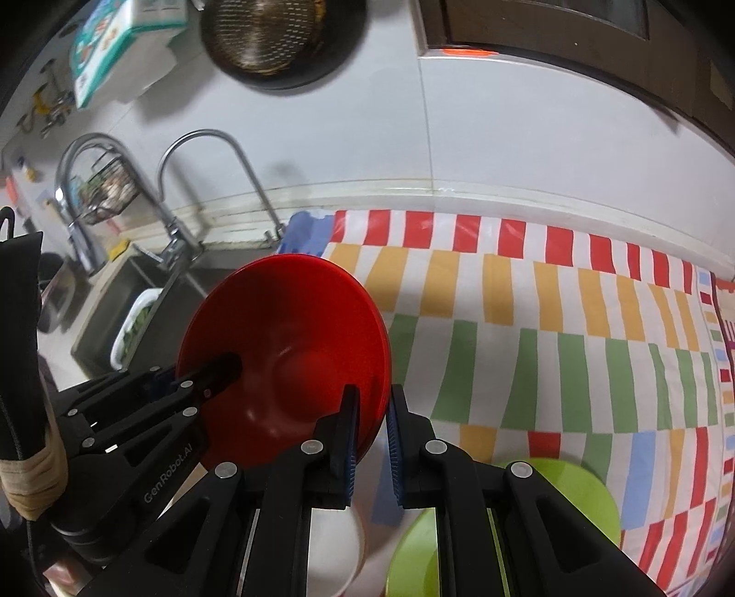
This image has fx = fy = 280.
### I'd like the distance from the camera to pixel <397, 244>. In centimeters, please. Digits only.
37.6

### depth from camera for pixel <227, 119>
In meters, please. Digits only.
0.320

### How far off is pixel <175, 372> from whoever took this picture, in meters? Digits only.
0.130

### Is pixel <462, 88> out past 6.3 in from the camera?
yes

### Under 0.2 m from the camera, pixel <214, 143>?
no

